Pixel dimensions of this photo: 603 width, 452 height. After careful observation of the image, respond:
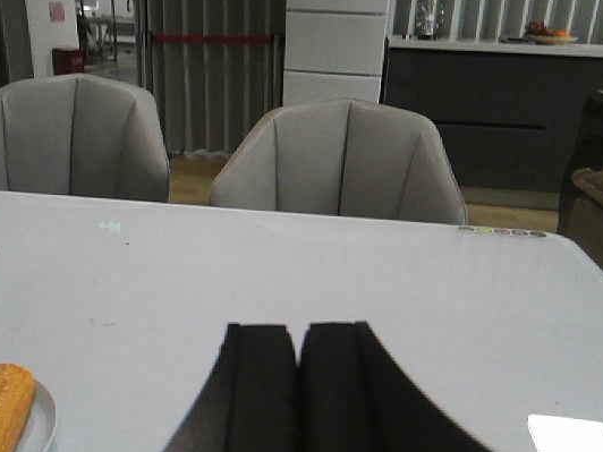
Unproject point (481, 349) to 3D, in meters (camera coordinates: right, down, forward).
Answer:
(0.186, 0.128, 0.588)

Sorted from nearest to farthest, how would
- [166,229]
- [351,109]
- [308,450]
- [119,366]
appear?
1. [308,450]
2. [119,366]
3. [166,229]
4. [351,109]

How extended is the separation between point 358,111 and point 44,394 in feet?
2.662

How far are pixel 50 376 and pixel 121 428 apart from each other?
0.104m

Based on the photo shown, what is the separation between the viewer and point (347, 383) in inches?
3.95

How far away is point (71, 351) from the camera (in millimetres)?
544

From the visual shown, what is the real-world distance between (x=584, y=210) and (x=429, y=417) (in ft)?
5.685

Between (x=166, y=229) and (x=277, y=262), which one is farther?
(x=166, y=229)

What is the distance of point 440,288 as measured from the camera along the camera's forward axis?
28.17 inches

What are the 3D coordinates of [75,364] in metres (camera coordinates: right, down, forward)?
(-0.213, 0.130, 0.527)

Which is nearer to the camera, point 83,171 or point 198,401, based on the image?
point 198,401

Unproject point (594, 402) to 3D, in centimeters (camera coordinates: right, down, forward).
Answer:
(26.4, 15.9, 51.7)

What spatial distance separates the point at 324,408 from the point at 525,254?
81.0 centimetres

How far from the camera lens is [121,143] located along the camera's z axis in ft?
3.952

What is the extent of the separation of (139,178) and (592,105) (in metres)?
1.727

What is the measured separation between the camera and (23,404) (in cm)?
43.4

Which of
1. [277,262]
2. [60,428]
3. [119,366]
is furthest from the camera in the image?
[277,262]

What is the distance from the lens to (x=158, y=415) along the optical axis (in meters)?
0.467

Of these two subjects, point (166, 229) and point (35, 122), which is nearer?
point (166, 229)

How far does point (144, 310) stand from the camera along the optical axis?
0.621 m

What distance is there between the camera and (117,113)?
1.214 meters

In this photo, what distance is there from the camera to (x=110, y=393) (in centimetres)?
49.0

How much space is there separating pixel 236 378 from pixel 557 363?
1.827ft
